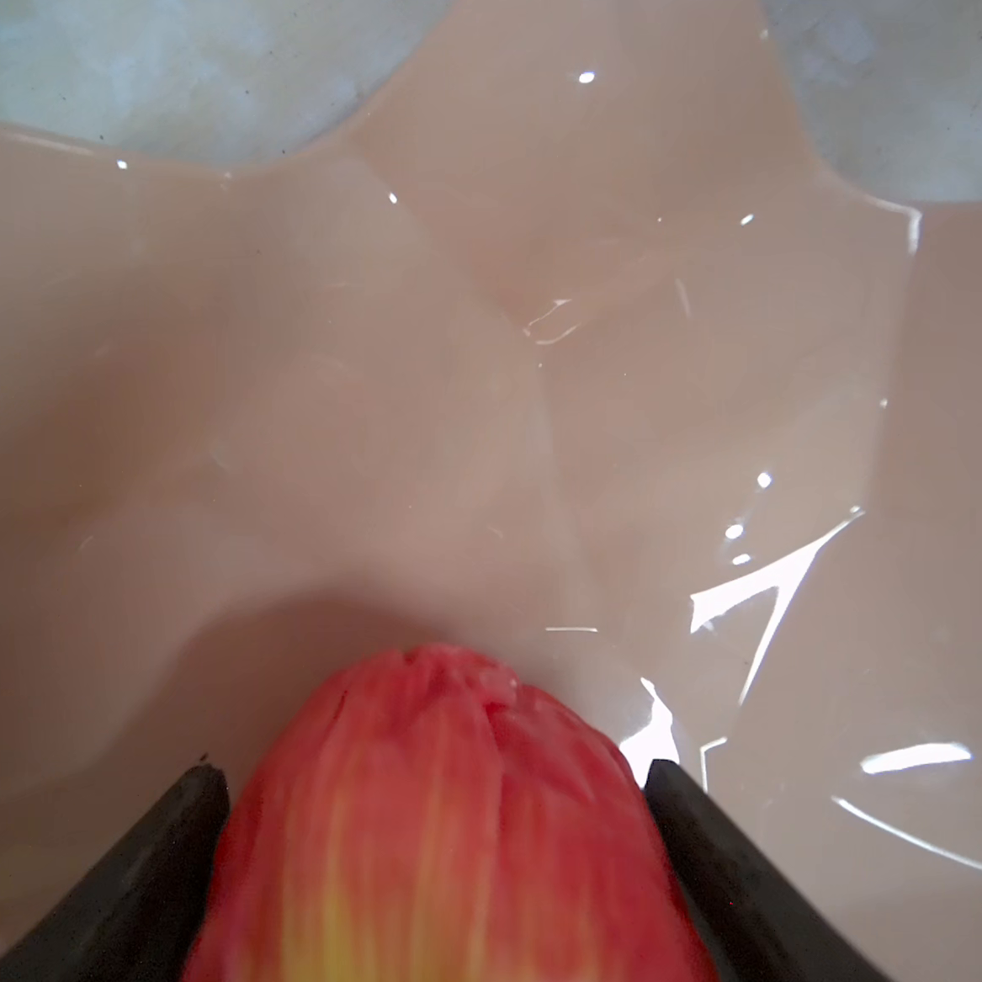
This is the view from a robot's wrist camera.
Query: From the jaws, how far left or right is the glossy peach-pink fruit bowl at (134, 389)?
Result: 4.3 cm to the left
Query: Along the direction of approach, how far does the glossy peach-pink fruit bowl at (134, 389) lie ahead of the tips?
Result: 2.0 cm
